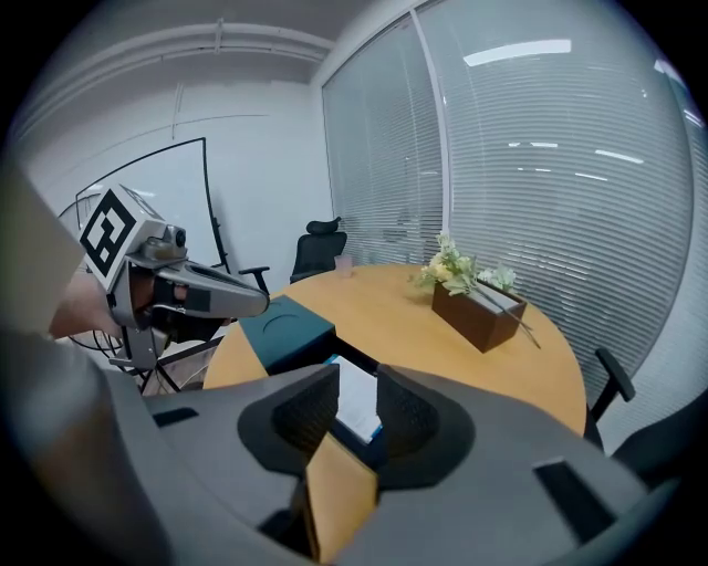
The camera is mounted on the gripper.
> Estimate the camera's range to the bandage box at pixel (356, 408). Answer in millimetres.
~202 millimeters
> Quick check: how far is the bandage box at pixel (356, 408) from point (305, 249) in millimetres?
~1392 millimeters
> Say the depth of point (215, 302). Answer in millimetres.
~119 millimeters
